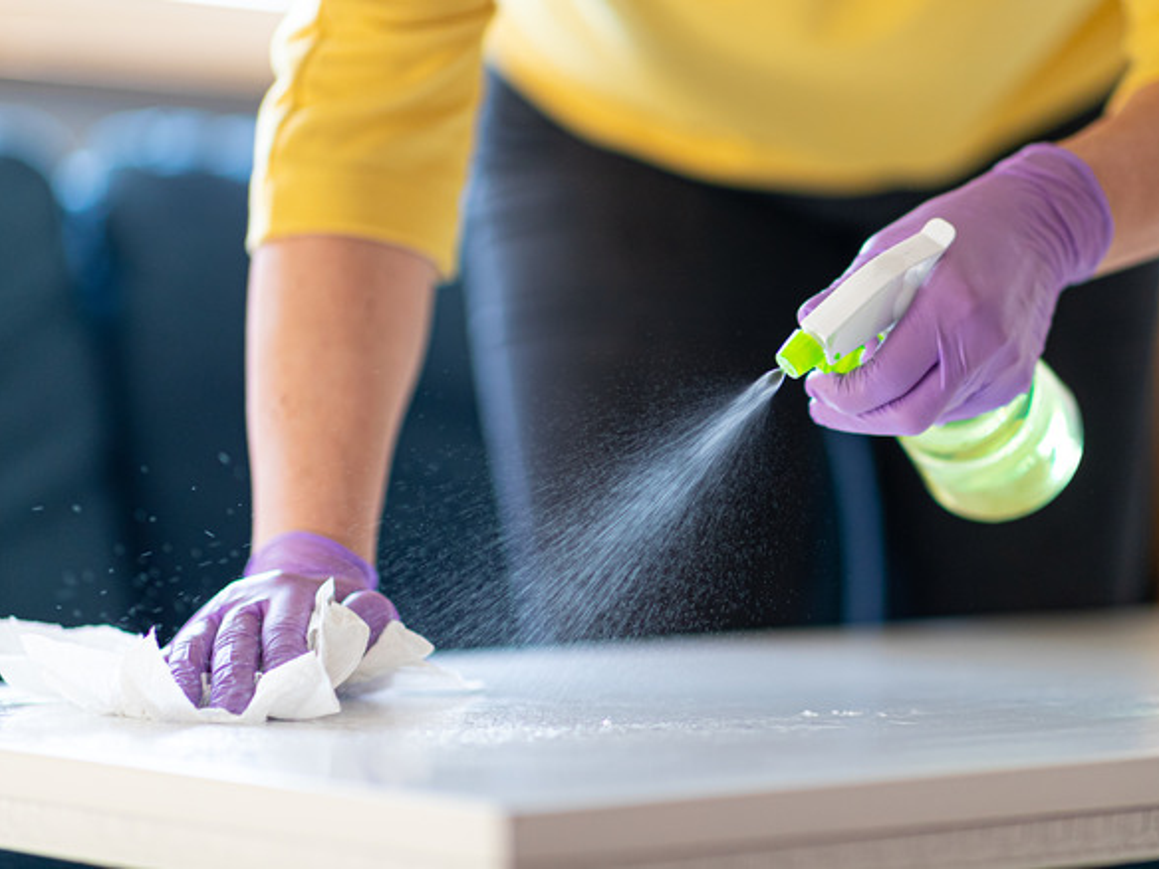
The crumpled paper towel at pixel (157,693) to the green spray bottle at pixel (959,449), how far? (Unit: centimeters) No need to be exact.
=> Estimated: 42 cm.
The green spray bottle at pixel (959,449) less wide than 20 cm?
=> yes
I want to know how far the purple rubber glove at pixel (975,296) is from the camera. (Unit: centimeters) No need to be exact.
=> I'd estimate 103 cm.
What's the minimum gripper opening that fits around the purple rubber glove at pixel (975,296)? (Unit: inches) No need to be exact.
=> It measures about 4 in.
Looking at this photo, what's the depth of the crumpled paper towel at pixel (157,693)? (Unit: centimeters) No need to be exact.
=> Estimated at 97 cm.
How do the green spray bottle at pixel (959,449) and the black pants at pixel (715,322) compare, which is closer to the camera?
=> The nearer one is the green spray bottle.
